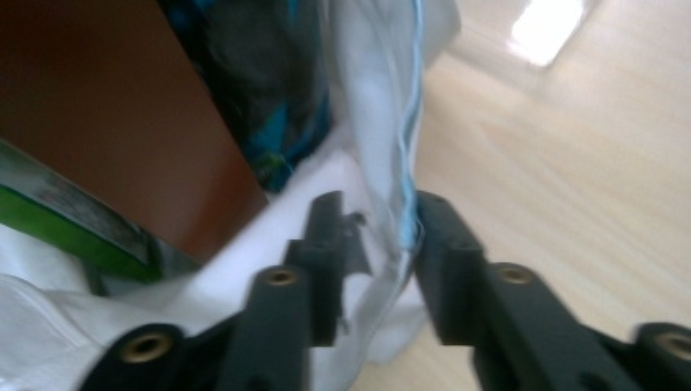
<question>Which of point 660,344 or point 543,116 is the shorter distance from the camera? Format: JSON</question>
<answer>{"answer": "point 660,344"}</answer>
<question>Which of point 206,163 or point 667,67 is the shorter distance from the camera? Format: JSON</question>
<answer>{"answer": "point 206,163"}</answer>
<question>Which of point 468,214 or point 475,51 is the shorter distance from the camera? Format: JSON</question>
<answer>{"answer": "point 468,214"}</answer>
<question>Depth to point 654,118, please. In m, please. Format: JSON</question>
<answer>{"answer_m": 0.232}</answer>
